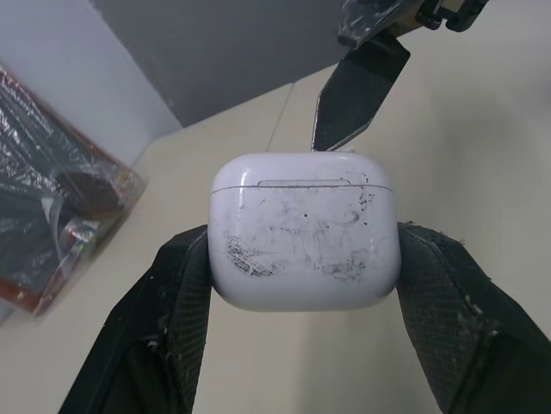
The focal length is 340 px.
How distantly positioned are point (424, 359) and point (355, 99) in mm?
112

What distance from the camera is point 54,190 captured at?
0.517m

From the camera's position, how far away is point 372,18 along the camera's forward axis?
0.445 feet

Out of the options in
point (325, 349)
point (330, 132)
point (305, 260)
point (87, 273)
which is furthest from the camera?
point (87, 273)

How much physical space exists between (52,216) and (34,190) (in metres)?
0.045

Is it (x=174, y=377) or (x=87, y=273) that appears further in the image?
(x=87, y=273)

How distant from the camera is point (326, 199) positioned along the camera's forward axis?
86 mm

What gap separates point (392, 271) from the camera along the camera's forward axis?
85 millimetres

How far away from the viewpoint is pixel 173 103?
897mm

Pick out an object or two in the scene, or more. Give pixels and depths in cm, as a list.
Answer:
- earbud case (303, 234): 8.5 cm

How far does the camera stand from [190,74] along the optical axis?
851mm

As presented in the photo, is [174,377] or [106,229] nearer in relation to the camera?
[174,377]

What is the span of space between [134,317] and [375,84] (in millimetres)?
139

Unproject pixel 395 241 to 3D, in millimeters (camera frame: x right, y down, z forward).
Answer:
(30, 9, 87)

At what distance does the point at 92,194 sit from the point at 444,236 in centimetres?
56.4

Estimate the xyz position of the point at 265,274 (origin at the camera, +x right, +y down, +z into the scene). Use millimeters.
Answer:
(-3, 17, 84)

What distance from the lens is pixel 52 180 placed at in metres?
0.520

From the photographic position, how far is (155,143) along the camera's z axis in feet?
2.725
